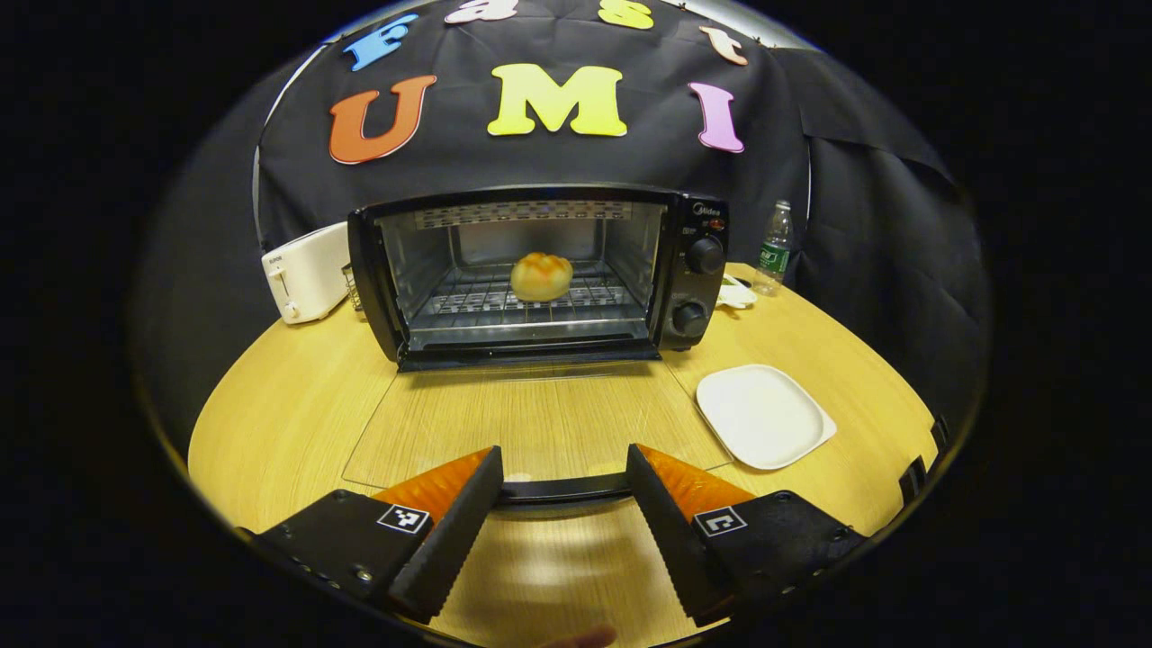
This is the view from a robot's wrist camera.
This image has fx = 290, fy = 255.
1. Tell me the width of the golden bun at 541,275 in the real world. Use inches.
Maybe 2.5 in.
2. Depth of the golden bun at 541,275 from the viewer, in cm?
Around 28.7 cm.
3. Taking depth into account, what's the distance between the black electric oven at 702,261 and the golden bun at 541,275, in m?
About 0.157 m, straight-line.
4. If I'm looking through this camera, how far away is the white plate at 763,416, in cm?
The white plate at 763,416 sits about 21.4 cm away.
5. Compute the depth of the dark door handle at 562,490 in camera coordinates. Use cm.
Maybe 14.2 cm.
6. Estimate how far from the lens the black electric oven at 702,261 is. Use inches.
I'd say 8.5 in.
